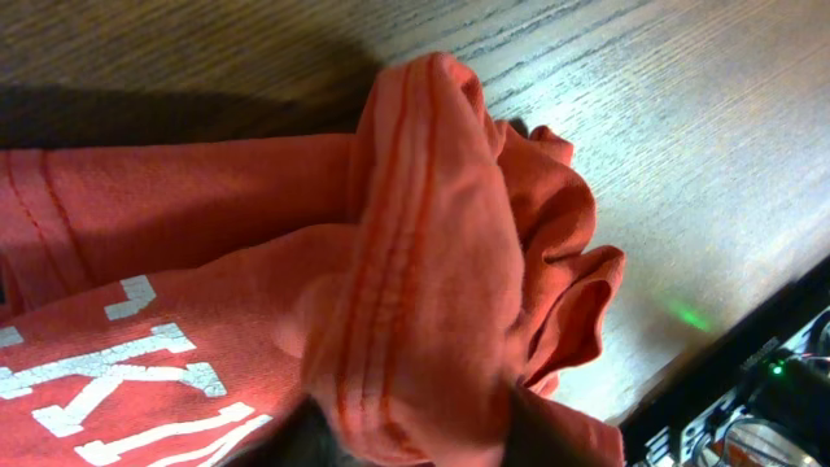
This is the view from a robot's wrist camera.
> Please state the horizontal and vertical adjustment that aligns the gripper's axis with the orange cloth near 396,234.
0.3 centimetres to the left, then 3.5 centimetres up
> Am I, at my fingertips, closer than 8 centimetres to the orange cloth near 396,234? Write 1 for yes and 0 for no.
1
